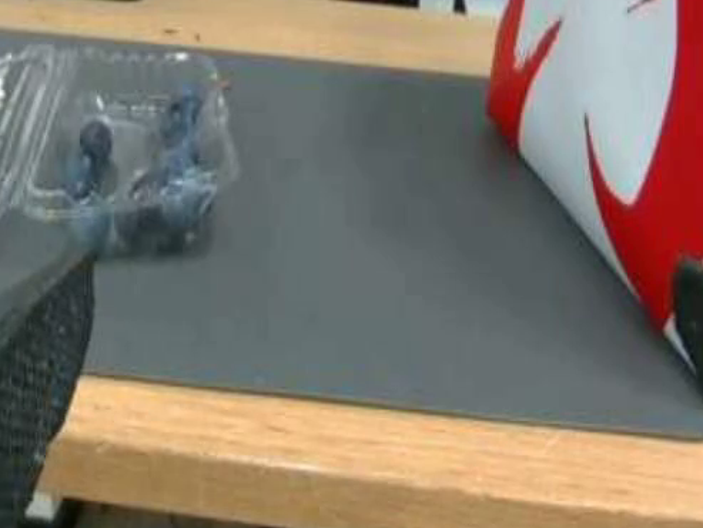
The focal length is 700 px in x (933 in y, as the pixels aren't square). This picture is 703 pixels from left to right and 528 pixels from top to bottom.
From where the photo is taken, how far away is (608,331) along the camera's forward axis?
0.330 m

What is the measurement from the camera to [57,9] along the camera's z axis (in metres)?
0.696

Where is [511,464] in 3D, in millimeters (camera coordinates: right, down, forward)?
(58, 54, 254)

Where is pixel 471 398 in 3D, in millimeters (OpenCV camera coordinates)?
(48, 40, 281)

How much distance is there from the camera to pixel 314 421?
262 millimetres

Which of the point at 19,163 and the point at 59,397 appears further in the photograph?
the point at 19,163

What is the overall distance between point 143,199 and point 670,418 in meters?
0.240

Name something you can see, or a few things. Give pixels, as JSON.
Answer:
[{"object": "container", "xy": [133, 161]}]

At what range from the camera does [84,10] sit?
0.696 m

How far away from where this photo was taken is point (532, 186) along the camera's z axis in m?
0.457

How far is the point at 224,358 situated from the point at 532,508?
0.126 metres

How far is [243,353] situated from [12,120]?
0.614 ft

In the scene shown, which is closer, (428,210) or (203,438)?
(203,438)

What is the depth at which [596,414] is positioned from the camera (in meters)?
0.281

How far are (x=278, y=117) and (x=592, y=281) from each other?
243 millimetres

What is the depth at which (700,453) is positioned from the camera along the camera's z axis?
269 mm

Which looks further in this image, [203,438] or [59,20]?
[59,20]

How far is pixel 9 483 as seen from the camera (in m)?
0.090
